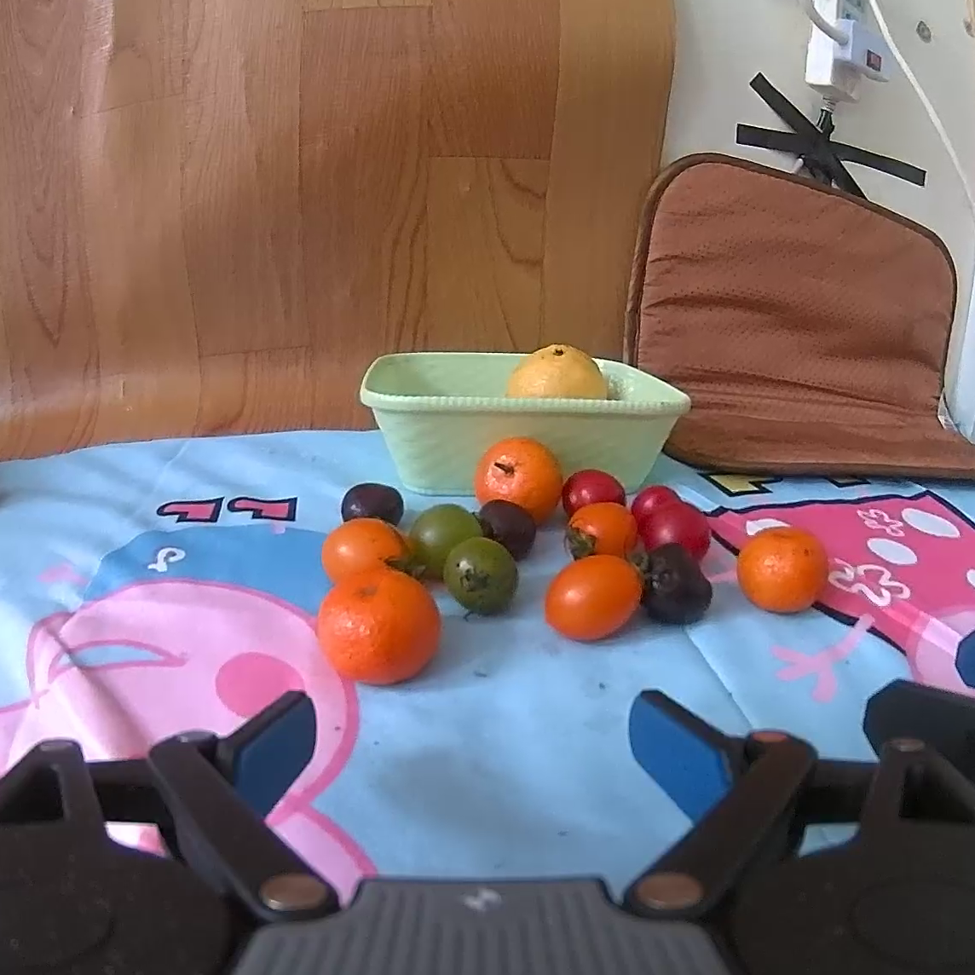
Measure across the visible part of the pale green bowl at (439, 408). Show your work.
Real size ≈ 15.0 cm
Edges: (379, 425), (676, 420)
Size in the image = √((676 − 379)² + (425 − 420)²) = 297 px
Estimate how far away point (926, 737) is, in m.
0.104
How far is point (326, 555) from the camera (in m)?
0.235
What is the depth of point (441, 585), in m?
0.245
